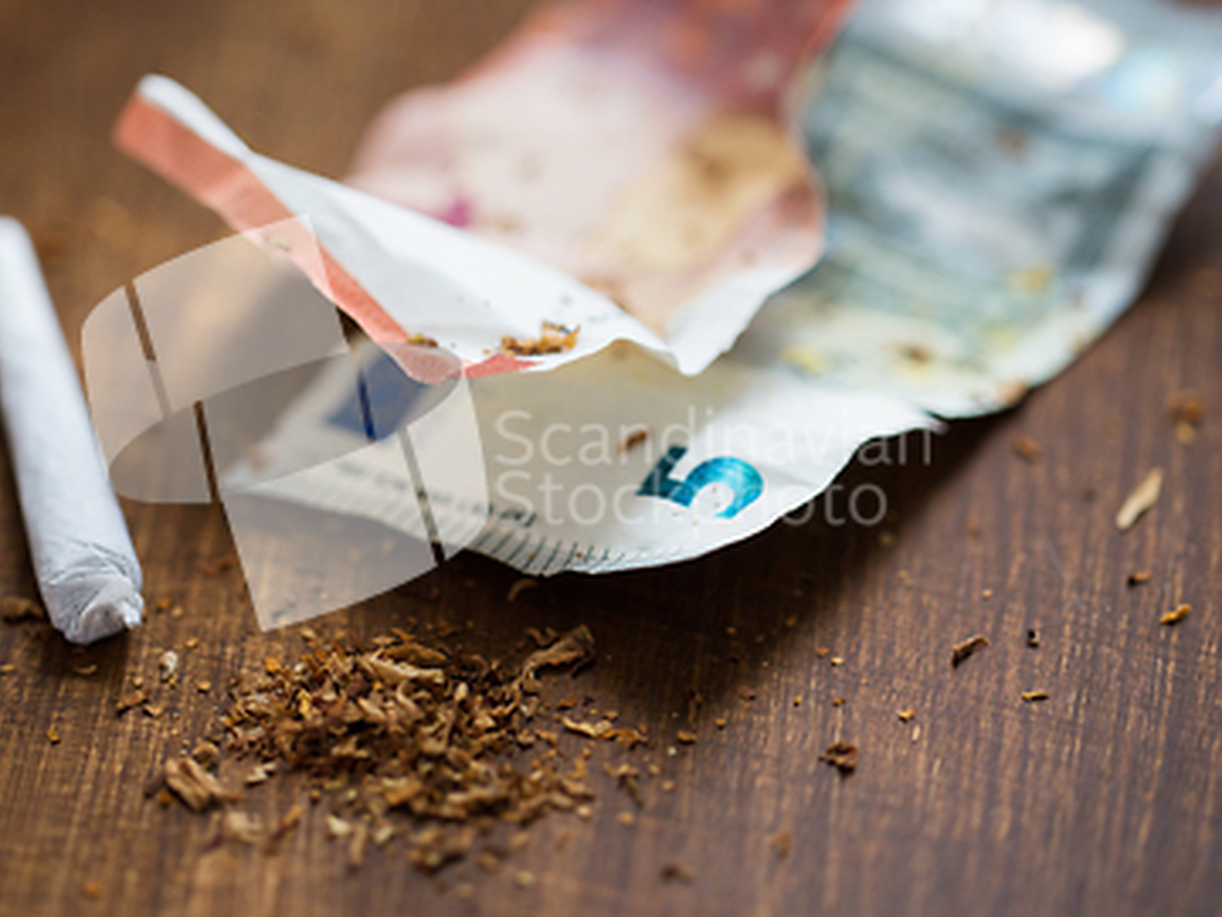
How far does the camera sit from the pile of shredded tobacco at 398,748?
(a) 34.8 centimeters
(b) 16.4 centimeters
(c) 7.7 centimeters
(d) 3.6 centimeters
(b) 16.4 centimeters
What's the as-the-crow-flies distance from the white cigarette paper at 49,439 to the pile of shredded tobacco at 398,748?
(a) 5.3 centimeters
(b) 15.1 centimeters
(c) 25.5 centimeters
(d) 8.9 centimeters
(a) 5.3 centimeters
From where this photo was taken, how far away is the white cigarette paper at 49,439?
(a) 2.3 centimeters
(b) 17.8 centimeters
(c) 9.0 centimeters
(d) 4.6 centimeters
(b) 17.8 centimeters
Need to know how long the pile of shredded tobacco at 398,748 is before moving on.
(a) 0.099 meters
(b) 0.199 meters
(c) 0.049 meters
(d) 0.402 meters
(c) 0.049 meters
